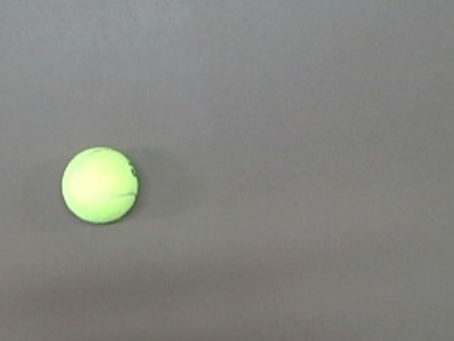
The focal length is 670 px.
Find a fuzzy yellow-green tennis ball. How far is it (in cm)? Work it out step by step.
Position in the image: (101, 177)
Edge pixels: (100, 147), (100, 222)
Size in pixels = 222 - 147 = 75 px
Physical size ≈ 6.5 cm
Depth = focal length * physical size / size in pixels = 670 * 6.5 / 75 = 58.1 cm
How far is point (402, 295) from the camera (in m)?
0.629
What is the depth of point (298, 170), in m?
0.612
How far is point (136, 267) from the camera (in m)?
0.629
